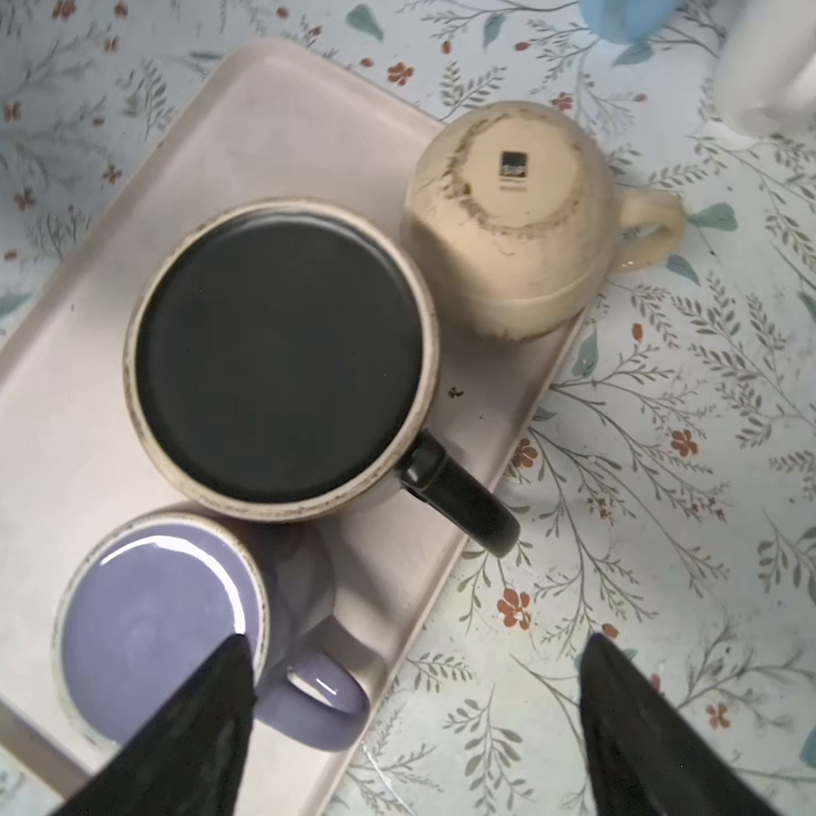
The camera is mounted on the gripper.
Lining my fingers up with the blue mug at (181, 582) takes a sideways move of 3.2 in to the left.
In this image, the depth of the tray at (31, 471) is roughly 9.7 in.
To center on the white mug at (802, 49), the arm must translate right.
To bring the jaws onto the white mug at (802, 49) vertically in the wrist view, the gripper should travel 5.2 in up.
